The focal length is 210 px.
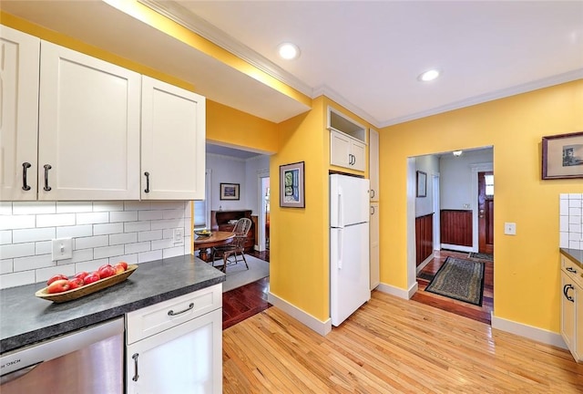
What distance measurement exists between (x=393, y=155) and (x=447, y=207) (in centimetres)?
363

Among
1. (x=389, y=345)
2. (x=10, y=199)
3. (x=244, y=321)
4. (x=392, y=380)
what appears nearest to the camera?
(x=10, y=199)

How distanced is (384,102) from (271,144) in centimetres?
141

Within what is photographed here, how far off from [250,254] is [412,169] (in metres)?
3.86

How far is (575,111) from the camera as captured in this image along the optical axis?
185cm

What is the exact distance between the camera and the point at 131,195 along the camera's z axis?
1.22 metres

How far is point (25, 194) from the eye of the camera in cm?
93

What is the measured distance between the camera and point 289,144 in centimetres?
250

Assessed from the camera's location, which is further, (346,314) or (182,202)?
(346,314)

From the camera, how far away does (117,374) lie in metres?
0.92

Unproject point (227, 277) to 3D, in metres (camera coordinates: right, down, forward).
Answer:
(-1.08, 1.36, 3.53)

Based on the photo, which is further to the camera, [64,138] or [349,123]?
[349,123]

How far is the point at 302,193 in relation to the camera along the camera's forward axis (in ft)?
7.58

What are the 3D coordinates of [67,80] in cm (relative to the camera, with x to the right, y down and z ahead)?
(-110, -57, 103)

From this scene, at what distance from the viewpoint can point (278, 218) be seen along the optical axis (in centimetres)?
264

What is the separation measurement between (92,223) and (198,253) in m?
3.65

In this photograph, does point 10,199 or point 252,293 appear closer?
point 10,199

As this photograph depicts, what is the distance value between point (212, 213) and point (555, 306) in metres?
5.46

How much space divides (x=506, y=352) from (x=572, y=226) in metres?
1.25

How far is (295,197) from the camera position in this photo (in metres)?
2.40

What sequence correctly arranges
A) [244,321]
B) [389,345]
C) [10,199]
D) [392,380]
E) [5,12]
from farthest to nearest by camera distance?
[244,321], [389,345], [392,380], [5,12], [10,199]

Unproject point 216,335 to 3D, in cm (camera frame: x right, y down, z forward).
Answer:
(-45, 83, 126)

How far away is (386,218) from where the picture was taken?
3.01 meters
